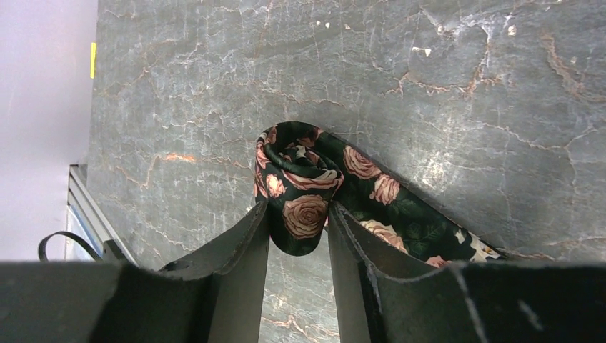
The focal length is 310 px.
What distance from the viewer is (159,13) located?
0.30 metres

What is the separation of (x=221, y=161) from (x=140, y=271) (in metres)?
0.21

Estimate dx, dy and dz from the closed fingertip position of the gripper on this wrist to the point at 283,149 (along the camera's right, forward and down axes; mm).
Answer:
(-7, -3, -28)

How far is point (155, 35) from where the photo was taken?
1.001 feet

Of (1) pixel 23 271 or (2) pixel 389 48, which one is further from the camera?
(2) pixel 389 48

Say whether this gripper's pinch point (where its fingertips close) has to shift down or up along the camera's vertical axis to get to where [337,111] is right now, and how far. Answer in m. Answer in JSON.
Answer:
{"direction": "up", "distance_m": 0.051}

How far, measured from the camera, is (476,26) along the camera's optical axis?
124mm

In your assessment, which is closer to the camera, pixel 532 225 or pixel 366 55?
pixel 532 225

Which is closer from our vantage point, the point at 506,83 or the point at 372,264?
the point at 372,264

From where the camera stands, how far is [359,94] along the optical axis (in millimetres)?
161

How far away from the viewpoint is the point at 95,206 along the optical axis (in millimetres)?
459

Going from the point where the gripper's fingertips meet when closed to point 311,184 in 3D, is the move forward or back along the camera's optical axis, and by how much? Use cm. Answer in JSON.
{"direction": "back", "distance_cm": 2.4}

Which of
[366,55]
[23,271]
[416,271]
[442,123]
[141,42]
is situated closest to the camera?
[23,271]

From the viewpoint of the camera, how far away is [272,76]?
0.662ft

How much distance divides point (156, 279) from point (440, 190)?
12.7 cm

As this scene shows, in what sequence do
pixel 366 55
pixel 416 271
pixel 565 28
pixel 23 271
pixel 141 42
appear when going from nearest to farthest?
pixel 23 271 → pixel 416 271 → pixel 565 28 → pixel 366 55 → pixel 141 42

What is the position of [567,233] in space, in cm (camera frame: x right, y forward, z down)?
(9.5, 10.9, 2.2)

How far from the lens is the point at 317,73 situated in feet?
0.58

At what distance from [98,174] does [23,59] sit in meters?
0.19

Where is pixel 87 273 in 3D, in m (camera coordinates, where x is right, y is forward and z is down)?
(-0.023, 0.033, 0.011)

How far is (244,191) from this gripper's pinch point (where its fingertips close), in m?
0.09

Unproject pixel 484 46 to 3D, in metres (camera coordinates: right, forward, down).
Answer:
(0.073, 0.123, -0.051)

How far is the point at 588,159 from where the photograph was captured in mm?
105

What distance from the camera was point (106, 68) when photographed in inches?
15.68

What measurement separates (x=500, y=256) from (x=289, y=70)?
0.482 ft

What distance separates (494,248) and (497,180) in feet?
0.09

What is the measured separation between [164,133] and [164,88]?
1.72 inches
